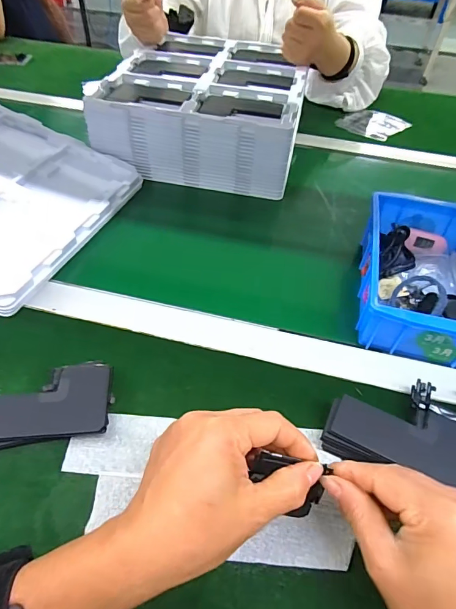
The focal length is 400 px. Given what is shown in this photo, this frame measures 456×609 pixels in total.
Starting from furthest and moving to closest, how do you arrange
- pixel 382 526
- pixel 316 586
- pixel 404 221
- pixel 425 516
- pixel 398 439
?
pixel 404 221, pixel 398 439, pixel 316 586, pixel 382 526, pixel 425 516

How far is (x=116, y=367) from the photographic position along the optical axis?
368 mm

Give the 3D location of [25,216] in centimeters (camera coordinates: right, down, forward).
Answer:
(-23.6, -10.3, 46.3)

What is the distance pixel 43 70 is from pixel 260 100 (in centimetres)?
59.8

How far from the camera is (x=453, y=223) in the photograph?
0.480m

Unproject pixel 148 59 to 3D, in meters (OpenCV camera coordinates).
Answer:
(-0.130, -0.399, 0.652)

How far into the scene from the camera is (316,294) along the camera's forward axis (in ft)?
1.600

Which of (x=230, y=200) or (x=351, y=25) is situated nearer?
(x=230, y=200)

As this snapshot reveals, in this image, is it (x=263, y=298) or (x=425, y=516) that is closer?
(x=425, y=516)

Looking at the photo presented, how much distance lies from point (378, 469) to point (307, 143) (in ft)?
1.909

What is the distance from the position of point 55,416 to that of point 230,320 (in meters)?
0.189

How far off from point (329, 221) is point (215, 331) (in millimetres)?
252

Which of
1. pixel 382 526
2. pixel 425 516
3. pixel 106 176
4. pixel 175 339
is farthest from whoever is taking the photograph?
pixel 106 176

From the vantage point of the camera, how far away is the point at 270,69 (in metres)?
0.641

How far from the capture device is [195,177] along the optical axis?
0.577 meters

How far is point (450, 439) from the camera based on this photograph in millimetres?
309

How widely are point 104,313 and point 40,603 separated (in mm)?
264

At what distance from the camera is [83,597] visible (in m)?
0.187

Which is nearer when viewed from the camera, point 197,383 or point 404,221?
point 197,383

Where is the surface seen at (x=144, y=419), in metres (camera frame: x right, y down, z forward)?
(-0.070, 0.097, 0.334)

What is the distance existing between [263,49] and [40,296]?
599 millimetres

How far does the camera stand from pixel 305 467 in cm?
24.4

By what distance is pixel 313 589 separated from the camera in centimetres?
25.9
